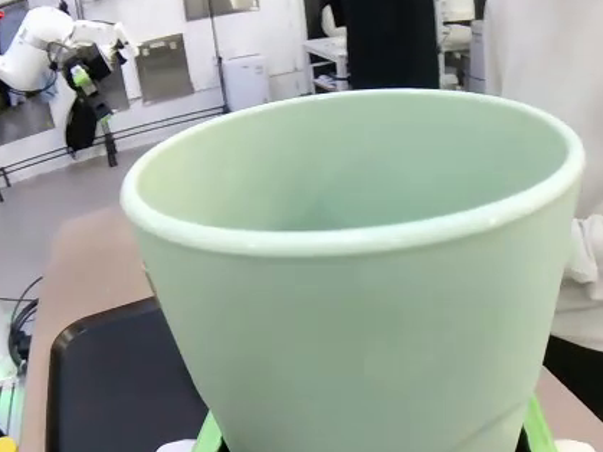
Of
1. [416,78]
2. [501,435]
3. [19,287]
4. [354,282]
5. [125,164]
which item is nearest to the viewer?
[354,282]

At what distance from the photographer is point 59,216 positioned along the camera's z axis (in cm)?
325.8

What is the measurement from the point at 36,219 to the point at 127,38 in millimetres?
2789

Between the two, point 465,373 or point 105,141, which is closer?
point 465,373

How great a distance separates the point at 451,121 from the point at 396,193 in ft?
0.076

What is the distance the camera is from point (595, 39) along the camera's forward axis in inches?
20.80

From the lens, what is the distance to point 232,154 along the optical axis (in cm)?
11.6

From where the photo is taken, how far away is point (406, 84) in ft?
7.352

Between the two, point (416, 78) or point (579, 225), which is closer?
point (579, 225)

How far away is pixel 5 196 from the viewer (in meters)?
3.813

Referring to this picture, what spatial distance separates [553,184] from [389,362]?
3.2 centimetres

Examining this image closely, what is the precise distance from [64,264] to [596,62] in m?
0.890

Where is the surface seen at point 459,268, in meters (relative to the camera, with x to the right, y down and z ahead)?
(0.019, 0.005, 0.059)

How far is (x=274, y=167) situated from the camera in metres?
0.122

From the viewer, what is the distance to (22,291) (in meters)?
2.471

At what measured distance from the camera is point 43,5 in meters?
3.421

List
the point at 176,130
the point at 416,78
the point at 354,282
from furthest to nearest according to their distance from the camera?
the point at 176,130, the point at 416,78, the point at 354,282

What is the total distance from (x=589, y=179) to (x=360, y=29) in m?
1.829

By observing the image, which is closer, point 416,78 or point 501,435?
point 501,435

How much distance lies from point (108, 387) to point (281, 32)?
393.5 centimetres

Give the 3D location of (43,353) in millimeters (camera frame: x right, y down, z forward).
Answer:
(-367, 171, 660)

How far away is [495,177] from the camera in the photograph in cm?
10.5

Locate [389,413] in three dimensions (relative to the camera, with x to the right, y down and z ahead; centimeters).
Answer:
(1.2, 2.7, 7.1)
